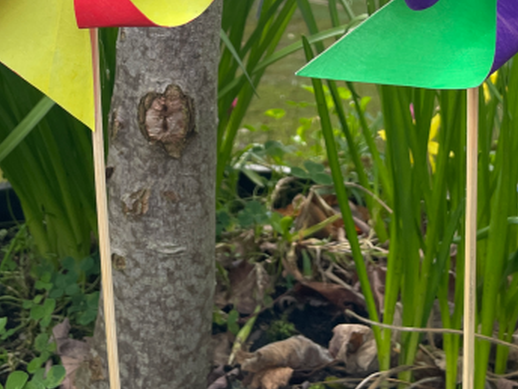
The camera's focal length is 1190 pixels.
Q1. From the camera, how far is the spot at (450, 15)?
A) 4.6 in B) 9.5 in C) 19.5 in D) 2.2 in
A1. C

Q2. From the camera, how far is the bark knot seen at (167, 119)?
A) 11.6 in B) 5.8 in C) 23.4 in D) 2.9 in
A2. C

Q3. From the camera, how far is the spot at (30, 58)?
A) 13.2 in B) 19.8 in
A3. B

Q4. From the camera, how far is the spot at (89, 11)?
A) 19.7 in B) 10.9 in
A4. A

Q5. From the camera, how far is the spot at (74, 207)?
A) 16.2 in B) 30.1 in
A5. B

Q6. Find the real distance, not the image one, between the spot at (74, 207) and the bark knot seen at (167, 119).
A) 21.8 in B) 13.1 in C) 7.8 in
A6. C

